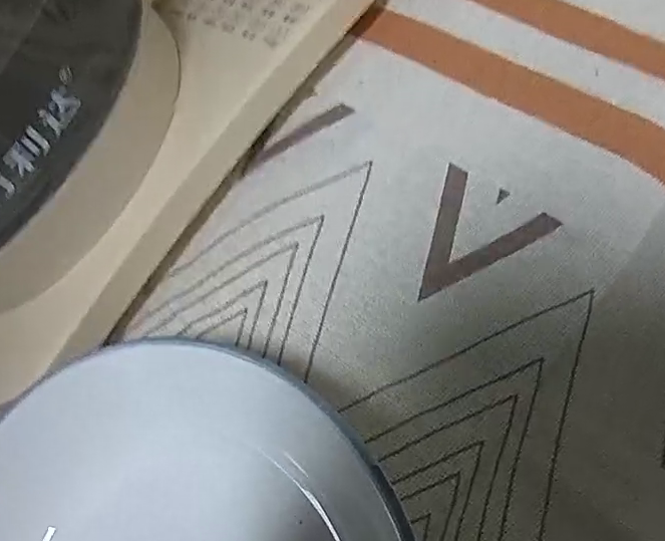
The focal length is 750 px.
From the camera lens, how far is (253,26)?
0.257 meters

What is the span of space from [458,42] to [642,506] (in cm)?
16.5

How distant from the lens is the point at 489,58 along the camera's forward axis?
0.243 meters

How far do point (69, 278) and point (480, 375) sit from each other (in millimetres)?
138

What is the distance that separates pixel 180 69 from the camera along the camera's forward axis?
0.260 meters

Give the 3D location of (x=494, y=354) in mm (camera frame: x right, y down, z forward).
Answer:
(44, 22, 198)

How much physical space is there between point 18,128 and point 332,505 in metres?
0.136

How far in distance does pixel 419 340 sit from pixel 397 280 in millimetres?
21

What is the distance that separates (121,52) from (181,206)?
0.055 m

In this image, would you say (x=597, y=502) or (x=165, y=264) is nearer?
(x=597, y=502)

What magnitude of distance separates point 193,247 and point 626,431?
0.153 meters

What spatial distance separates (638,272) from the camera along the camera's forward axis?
19.1cm

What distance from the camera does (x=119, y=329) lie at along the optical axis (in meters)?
0.253

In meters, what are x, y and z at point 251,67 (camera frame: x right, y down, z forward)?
(-0.028, -0.070, 0.248)

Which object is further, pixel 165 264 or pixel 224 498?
pixel 165 264

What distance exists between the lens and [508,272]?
0.207 m

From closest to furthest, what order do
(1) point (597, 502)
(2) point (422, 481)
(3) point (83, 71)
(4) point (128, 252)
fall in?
(1) point (597, 502), (2) point (422, 481), (3) point (83, 71), (4) point (128, 252)

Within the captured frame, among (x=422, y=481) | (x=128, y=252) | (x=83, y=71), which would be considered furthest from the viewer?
(x=128, y=252)

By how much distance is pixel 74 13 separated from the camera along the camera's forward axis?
0.205 meters

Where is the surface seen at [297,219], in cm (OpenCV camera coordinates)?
(-1.1, -1.7, 24.2)

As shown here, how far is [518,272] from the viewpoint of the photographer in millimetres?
206

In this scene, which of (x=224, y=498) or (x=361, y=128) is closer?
(x=224, y=498)

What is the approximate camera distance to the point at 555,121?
22.2 cm
